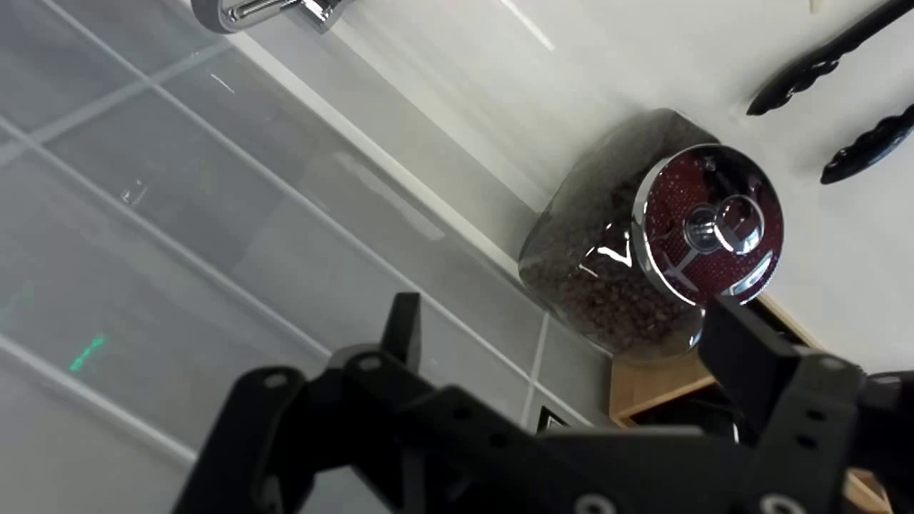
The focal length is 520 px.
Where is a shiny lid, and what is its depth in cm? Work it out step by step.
Pixel: (709, 218)
Edge pixels: (634, 229), (782, 219)
Span in the image = √((782 − 634)² + (229 − 219)²) = 148 px
Real span ≈ 11.8 cm
Depth = focal length × real span ÷ span in the image = 520 × 11.8 ÷ 148 = 41.5 cm
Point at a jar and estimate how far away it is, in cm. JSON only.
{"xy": [655, 238], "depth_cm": 39.7}
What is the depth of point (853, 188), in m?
0.505
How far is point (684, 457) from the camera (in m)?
0.089
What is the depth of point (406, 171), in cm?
50.9
